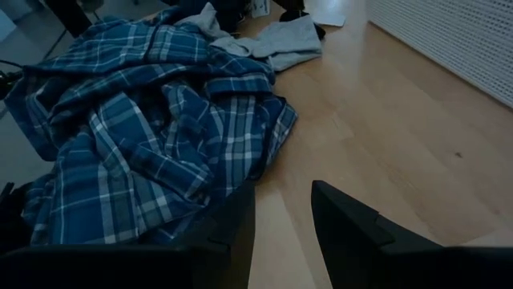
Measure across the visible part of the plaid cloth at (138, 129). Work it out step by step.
Actual span ≈ 26.7 cm
Edges: (35, 147), (289, 105)
Apparent span = √((289 − 35)² + (147 − 105)²) = 257 px
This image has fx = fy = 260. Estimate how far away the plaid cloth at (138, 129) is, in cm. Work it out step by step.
Distance from the camera = focal length × actual span / apparent span = 260 × 26.7 / 257 = 27.0 cm
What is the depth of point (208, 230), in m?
0.07
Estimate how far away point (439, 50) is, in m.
0.30
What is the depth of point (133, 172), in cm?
20.3
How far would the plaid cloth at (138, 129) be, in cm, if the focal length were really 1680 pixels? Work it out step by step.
Distance from the camera = focal length × actual span / apparent span = 1680 × 26.7 / 257 = 174.5 cm
